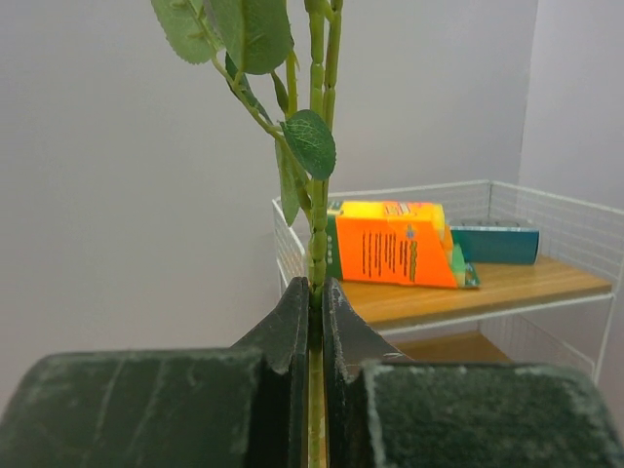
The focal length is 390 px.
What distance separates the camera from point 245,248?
0.506 metres

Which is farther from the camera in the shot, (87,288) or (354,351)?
(87,288)

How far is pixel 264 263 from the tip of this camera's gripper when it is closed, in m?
0.377

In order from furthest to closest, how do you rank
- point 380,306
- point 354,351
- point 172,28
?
point 380,306 → point 172,28 → point 354,351

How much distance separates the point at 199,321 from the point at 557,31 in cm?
59.7

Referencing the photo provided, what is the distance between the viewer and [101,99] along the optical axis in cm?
42.1

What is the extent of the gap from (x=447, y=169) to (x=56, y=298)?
1.760 ft

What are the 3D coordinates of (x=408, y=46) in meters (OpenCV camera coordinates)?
(0.112, -0.246, 0.484)

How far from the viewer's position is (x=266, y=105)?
472 millimetres

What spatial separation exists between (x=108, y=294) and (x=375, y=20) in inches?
18.69

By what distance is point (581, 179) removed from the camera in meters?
0.465

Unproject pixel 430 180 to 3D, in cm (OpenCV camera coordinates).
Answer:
(15.6, -8.3, 54.1)

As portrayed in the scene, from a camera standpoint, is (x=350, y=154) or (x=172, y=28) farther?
(x=350, y=154)

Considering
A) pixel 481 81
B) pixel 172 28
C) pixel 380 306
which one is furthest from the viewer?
pixel 481 81

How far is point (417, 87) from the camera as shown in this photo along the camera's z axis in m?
0.502

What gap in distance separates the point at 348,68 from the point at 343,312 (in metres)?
0.438

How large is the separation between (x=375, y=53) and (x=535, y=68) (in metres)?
0.228

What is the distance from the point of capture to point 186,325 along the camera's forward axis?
514 millimetres

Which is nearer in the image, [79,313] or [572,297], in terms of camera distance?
[572,297]

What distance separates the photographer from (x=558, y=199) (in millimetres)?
445

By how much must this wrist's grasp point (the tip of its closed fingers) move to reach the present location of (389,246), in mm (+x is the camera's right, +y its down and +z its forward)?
(67, -12, 211)

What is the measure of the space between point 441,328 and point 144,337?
0.417 m

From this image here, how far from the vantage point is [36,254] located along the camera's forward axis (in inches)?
17.55

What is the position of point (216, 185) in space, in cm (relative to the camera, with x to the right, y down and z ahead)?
(-12.7, -6.7, 47.5)

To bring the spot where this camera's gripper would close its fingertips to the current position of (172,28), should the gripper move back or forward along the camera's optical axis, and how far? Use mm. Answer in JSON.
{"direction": "back", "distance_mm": 46}

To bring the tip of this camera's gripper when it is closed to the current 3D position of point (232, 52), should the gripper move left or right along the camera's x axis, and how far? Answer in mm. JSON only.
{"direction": "left", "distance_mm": 21}

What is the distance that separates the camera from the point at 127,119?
43.2 cm
